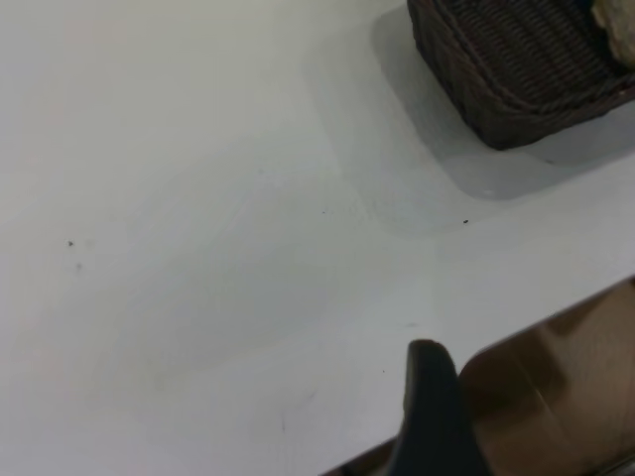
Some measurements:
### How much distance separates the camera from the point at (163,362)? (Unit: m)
0.417 m, roughly.

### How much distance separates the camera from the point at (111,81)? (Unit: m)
0.509 m, roughly.

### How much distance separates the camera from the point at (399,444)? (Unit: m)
0.090 m, roughly.

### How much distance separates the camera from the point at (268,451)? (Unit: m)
0.391 m, roughly.

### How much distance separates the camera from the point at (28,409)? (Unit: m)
0.410 m, roughly.

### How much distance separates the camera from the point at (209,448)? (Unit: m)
0.394 m, roughly.

